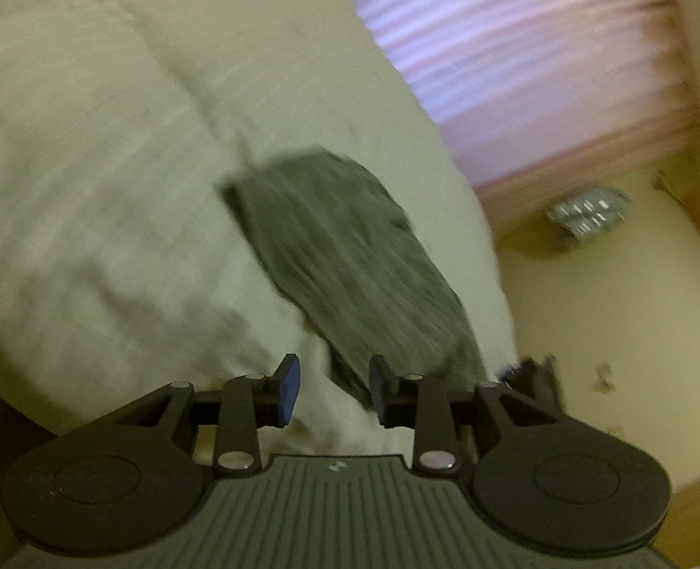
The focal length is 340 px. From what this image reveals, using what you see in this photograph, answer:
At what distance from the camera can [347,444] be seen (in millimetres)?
205

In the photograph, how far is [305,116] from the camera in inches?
11.90

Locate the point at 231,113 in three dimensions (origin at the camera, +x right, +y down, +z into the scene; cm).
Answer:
(-8.2, -12.0, 20.8)

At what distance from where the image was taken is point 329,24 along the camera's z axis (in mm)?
531

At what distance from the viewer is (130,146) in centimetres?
13.2

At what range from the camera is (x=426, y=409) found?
82 mm

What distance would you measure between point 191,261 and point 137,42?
0.156m

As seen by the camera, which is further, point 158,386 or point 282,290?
point 282,290

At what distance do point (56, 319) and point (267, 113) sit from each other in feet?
0.726

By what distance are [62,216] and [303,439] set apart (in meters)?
0.163

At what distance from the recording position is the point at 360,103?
47.8cm

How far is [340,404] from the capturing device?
8.42 inches

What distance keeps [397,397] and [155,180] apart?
0.146 m

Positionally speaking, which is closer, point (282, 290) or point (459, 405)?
point (459, 405)

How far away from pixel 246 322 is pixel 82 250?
0.091 m

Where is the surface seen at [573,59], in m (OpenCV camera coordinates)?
(1.144, -1.120, 1.162)

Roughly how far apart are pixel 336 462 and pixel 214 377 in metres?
0.102

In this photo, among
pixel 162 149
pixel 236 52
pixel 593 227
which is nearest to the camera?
pixel 162 149

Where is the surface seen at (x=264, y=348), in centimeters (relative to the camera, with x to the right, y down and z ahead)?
(-4.5, 3.4, 17.6)

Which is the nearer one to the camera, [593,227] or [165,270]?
[165,270]

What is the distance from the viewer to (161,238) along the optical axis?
13.9 cm

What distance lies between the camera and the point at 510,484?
0.167 feet

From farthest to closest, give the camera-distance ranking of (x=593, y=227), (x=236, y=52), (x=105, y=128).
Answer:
(x=593, y=227) → (x=236, y=52) → (x=105, y=128)
